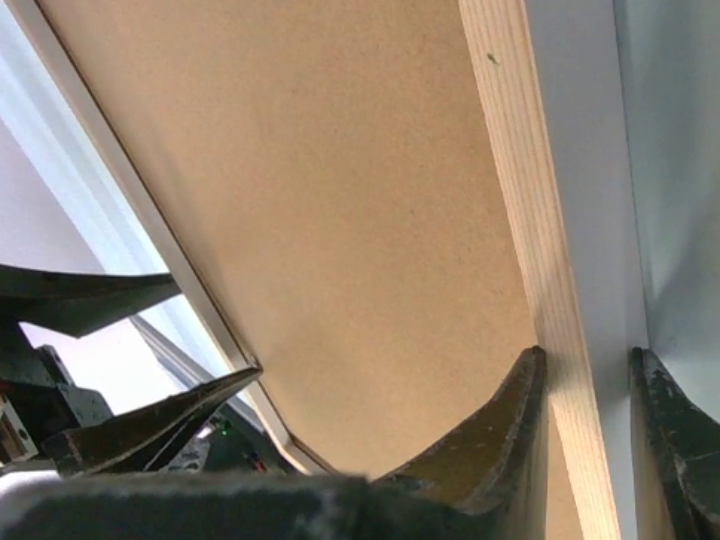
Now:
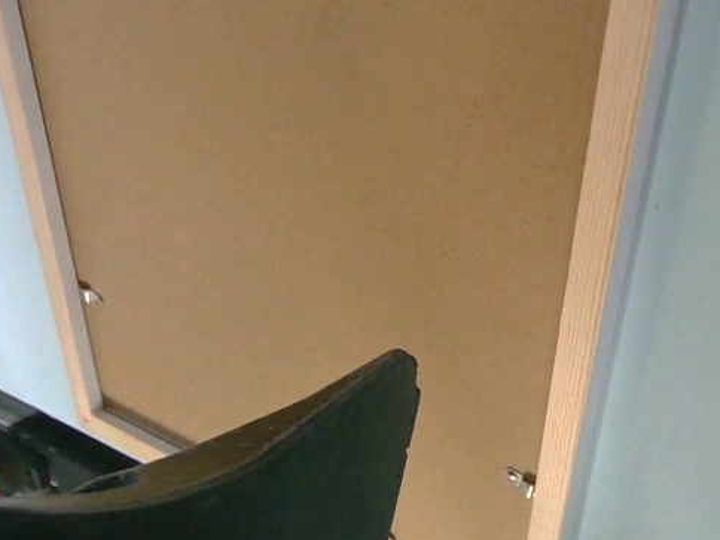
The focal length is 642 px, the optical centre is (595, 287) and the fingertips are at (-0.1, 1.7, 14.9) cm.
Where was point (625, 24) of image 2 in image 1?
[500, 91]
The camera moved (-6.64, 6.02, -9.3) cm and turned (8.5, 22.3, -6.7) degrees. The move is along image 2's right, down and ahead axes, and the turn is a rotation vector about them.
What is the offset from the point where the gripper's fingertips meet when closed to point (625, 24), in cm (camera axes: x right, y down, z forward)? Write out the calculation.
Same point in image 1: (500, 91)
Lens distortion: small
Without the rotation = (500, 91) rotated by (-8.5, -22.3, 6.7) degrees = (246, 146)
Shift in x = 246 − 625 = -379 px
Pixels from centre = 246 − 595 = -349 px
Depth = (focal length × move right − pixels from centre × move ahead) ÷ shift = (642 × (-6.64) − (-349) × (-9.3)) ÷ (-379) = (-4262.88 − 3245.7) ÷ (-379) = -7508.58 ÷ (-379) = 19.8 cm
Right of the camera = (x − centre x) × depth ÷ focal length = (625 − 595) × 19.8 ÷ 642 = 0.9 cm
Down from the camera = (y − centre y) × depth ÷ focal length = (24 − 287) × 19.8 ÷ 642 = -8.1 cm
Offset = (right, down, depth) − fingertips = (0.9, -8.1, 19.8) − (-0.1, 1.7, 14.9) = (1.0, -9.8, 4.9) cm
Would the fingertips close on that exact spot? no
